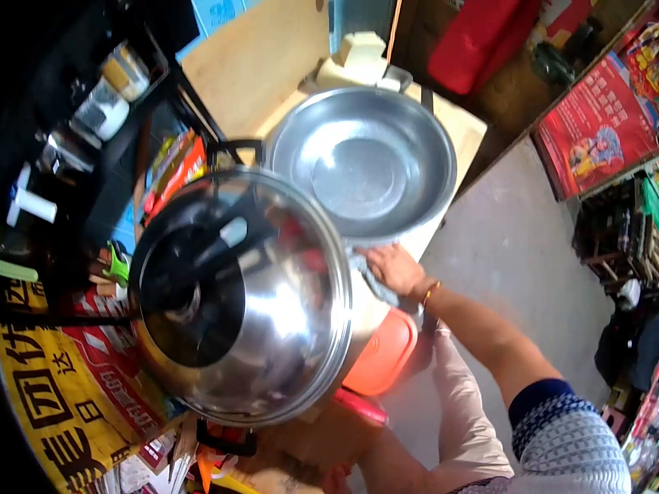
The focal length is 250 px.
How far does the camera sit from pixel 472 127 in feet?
1.869

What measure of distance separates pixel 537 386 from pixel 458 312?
18.5 centimetres

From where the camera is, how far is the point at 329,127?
1.906ft

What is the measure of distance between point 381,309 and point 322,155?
367 mm

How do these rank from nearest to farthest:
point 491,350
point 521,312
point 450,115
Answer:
point 491,350 → point 450,115 → point 521,312

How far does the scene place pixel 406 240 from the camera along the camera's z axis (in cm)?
51.1

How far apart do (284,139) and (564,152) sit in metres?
1.823

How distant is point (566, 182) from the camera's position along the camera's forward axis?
1.114m

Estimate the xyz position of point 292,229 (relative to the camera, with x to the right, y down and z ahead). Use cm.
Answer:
(-4.8, -2.2, 32.7)

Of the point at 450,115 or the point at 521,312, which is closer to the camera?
the point at 450,115

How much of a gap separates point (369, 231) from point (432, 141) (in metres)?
0.234

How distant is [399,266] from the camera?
455mm

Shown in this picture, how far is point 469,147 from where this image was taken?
56.5 cm

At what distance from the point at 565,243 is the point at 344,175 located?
1711 millimetres

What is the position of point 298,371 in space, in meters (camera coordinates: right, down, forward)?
(-0.042, 0.152, 0.285)

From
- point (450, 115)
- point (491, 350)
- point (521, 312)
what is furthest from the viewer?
point (521, 312)

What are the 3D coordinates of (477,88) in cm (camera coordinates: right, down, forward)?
(39.0, -45.8, 51.8)

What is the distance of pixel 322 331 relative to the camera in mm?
304

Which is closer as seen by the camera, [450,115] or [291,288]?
[291,288]

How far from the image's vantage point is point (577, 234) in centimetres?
120.1

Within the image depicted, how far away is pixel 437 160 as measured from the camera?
1.525ft

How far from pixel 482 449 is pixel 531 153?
77.08 inches
